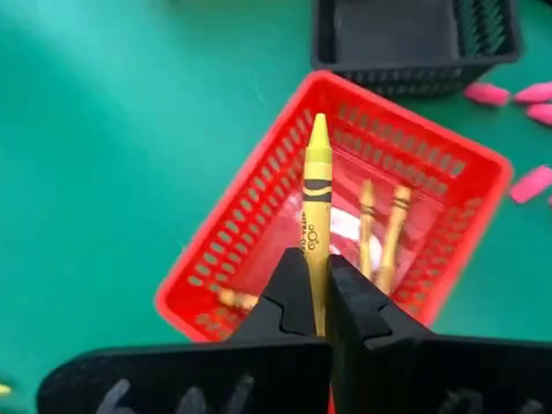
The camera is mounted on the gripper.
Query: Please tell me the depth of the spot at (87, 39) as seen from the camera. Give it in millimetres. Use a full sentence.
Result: Looking through the camera, the spot at (87, 39) is about 315 mm away.
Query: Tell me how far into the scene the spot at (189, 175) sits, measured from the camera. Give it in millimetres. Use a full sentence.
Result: In camera coordinates, the spot at (189, 175) has a depth of 265 mm.
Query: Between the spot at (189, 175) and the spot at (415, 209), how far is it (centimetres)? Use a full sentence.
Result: The spot at (189, 175) lies at a distance from the spot at (415, 209) of about 15.3 cm.
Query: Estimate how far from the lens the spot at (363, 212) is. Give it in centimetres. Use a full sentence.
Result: Relative to the camera, the spot at (363, 212) sits at a depth of 22.8 cm.
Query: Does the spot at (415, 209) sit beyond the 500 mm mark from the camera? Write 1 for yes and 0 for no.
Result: 0
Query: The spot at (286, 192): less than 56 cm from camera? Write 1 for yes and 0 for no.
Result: 1
